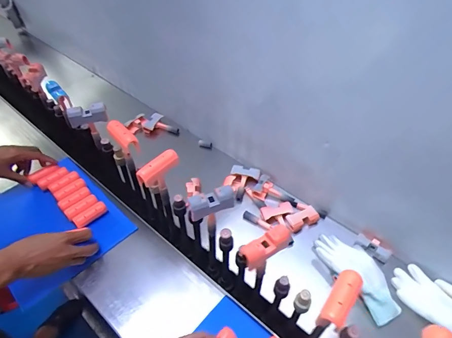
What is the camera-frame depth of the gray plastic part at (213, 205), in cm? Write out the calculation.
Edges: (188, 210), (235, 194)
Actual span across the view ≈ 7.9 cm
Span in pixels = √((235 − 188)² + (210 − 194)²) = 50 px
Focal length ≈ 320 px
Distance from the camera = focal length × actual span ÷ span in pixels = 320 × 7.9 ÷ 50 = 50.6 cm
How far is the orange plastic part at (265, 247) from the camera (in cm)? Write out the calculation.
Edges: (245, 259), (290, 231)
Actual span across the view ≈ 7.5 cm
Span in pixels = √((290 − 245)² + (259 − 231)²) = 53 px
Distance from the camera = focal length × actual span ÷ span in pixels = 320 × 7.5 ÷ 53 = 45.3 cm
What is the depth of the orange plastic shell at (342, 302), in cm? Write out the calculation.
Edges: (355, 271), (330, 322)
Actual span across the view ≈ 7.1 cm
Span in pixels = √((355 − 330)² + (322 − 271)²) = 57 px
Distance from the camera = focal length × actual span ÷ span in pixels = 320 × 7.1 ÷ 57 = 39.9 cm
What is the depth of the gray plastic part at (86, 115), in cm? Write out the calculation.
Edges: (66, 119), (106, 110)
Actual span across the view ≈ 8.3 cm
Span in pixels = √((106 − 66)² + (119 − 110)²) = 41 px
Distance from the camera = focal length × actual span ÷ span in pixels = 320 × 8.3 ÷ 41 = 64.8 cm
